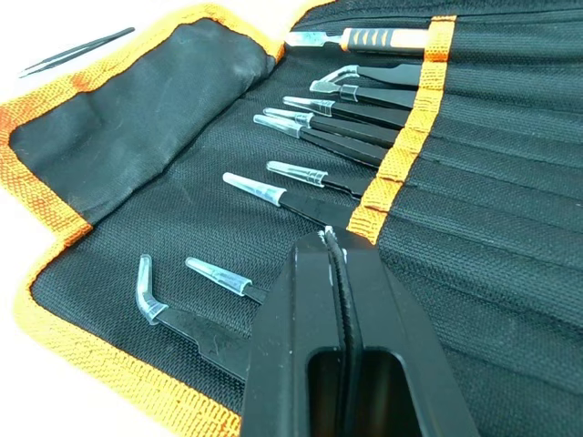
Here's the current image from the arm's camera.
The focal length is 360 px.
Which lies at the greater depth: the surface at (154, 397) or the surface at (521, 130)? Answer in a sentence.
The surface at (521, 130) is the more distant one.
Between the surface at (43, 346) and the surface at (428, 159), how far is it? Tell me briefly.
roughly 14 centimeters
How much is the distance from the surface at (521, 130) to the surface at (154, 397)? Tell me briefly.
Roughly 15 centimeters.
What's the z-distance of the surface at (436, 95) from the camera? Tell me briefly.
About 14 centimeters.
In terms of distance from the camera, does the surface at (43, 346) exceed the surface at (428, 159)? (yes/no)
no
